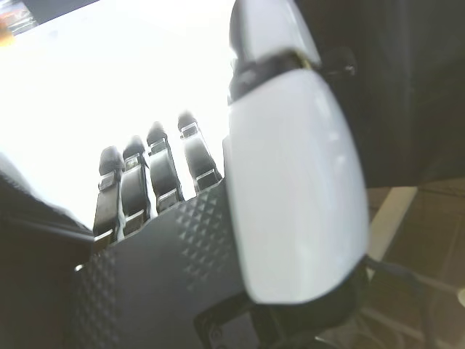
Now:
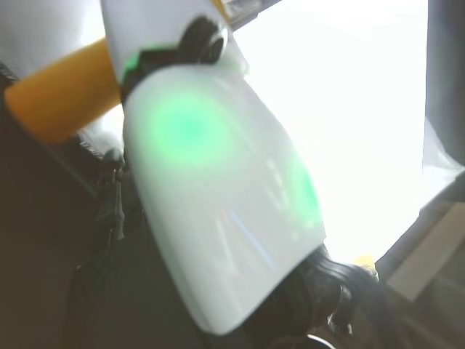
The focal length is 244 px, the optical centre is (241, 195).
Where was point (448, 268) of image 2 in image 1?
[388, 257]
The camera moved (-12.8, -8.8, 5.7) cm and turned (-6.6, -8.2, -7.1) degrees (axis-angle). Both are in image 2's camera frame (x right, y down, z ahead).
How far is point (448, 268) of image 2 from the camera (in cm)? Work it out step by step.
Match in image 1: (388, 257)
Lens distortion: too large to triangulate
Estimated depth ≈ 167.8 cm
